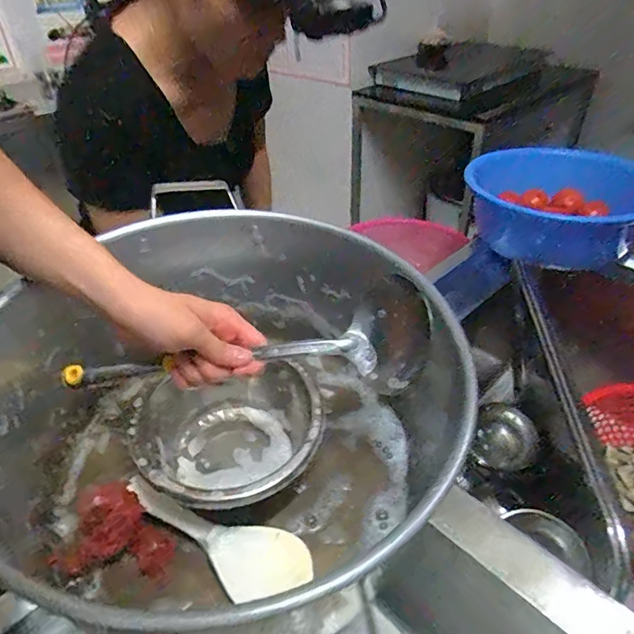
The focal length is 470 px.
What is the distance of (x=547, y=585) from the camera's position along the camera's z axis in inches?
15.37

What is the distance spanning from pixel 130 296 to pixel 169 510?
19.5 centimetres

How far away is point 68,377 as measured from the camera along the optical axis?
0.43m

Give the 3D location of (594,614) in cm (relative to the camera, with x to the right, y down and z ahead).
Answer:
(22.5, 24.1, 37.5)

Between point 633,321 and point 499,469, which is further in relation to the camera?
point 633,321

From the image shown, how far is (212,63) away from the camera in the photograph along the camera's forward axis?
58.4 cm

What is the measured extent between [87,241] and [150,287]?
0.207 ft

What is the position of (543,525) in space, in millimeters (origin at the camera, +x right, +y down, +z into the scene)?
(282, 259, 577)

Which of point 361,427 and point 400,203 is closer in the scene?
point 361,427

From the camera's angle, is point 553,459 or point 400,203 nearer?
point 553,459

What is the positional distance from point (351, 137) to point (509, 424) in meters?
1.52

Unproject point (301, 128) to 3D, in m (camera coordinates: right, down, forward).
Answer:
(-0.068, -0.836, 2.064)

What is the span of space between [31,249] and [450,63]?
5.635 feet

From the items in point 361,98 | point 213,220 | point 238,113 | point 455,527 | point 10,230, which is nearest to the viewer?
point 10,230

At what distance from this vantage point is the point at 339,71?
5.897 ft

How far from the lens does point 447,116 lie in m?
1.55

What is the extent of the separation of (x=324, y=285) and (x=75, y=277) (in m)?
0.26

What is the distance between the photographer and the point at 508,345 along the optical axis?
878 millimetres

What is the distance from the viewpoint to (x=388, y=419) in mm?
521

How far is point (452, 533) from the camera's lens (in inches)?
16.91

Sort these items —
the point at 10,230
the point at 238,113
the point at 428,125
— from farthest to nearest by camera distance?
the point at 428,125
the point at 238,113
the point at 10,230

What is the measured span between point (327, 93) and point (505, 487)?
1.69m

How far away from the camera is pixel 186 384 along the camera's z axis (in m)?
0.41
